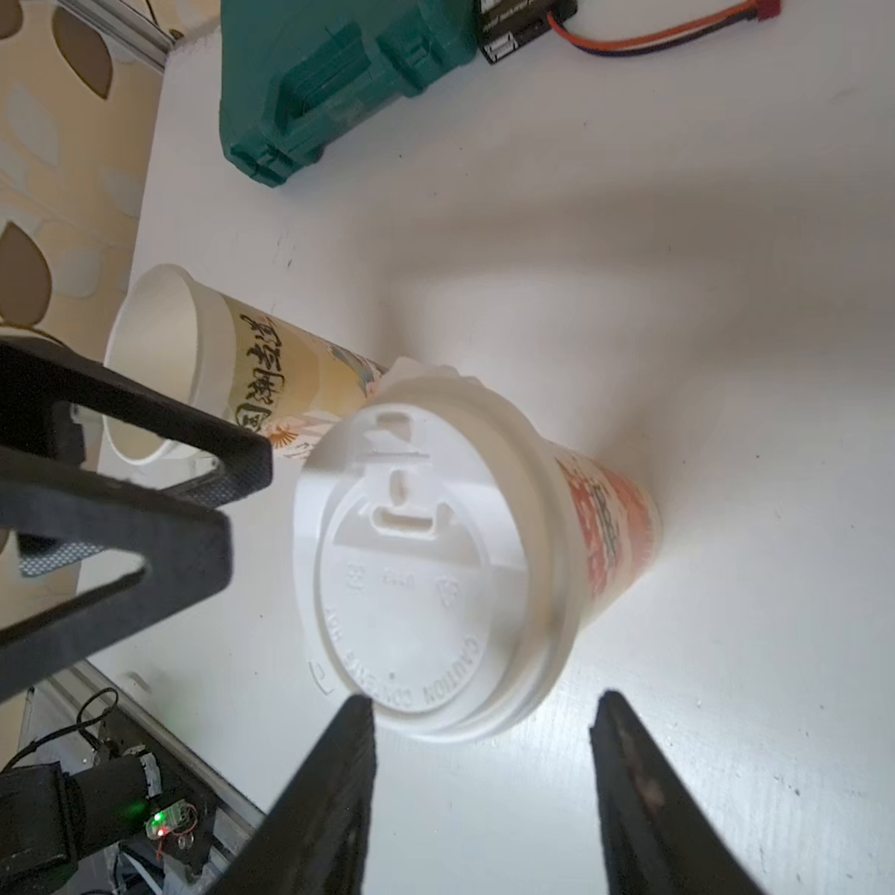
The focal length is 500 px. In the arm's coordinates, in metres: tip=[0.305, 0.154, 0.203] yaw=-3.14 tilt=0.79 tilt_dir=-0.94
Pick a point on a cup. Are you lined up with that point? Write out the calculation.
Cup: at (196, 346)
Going straight down, the gripper lands at: (551, 675)
Gap right in the picture ≈ -0.163 m
Gap up in the picture ≈ 0.105 m
Picture right, in the arm's axes = (cos(yaw), sin(yaw)) = (cos(-3.14), sin(-3.14)) = (-1.000, -0.002)
Picture up, in the arm's axes = (-sin(yaw), cos(yaw)) = (0.002, -1.000)
Move = gap right × picture right + gap up × picture up = -0.163 × (-1.000, -0.002) + 0.105 × (0.002, -1.000) = (0.163, -0.105) m
New position = tip + move = (0.305, 0.154) + (0.163, -0.105) = (0.468, 0.049) m
Length of the move = √(0.163² + (-0.105)²) = 0.194 m
Lined up (within 0.02 m)? 0.194 ≥ 0.02, so no
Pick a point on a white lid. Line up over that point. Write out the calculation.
White lid: at (435, 607)
Going straight down, the gripper lands at: (551, 675)
Gap right in the picture ≈ -0.029 m
Gap up in the picture ≈ 0.015 m
Picture right, in the arm's axes = (cos(yaw), sin(yaw)) = (cos(-3.14), sin(-3.14)) = (-1.000, -0.002)
Picture up, in the arm's axes = (-sin(yaw), cos(yaw)) = (0.002, -1.000)
Move = gap right × picture right + gap up × picture up = -0.029 × (-1.000, -0.002) + 0.015 × (0.002, -1.000) = (0.029, -0.015) m
New position = tip + move = (0.305, 0.154) + (0.029, -0.015) = (0.334, 0.139) m
Length of the move = √(0.029² + (-0.015)²) = 0.033 m
Already lined up (within 0.02 m)? 0.033 ≥ 0.02, so no
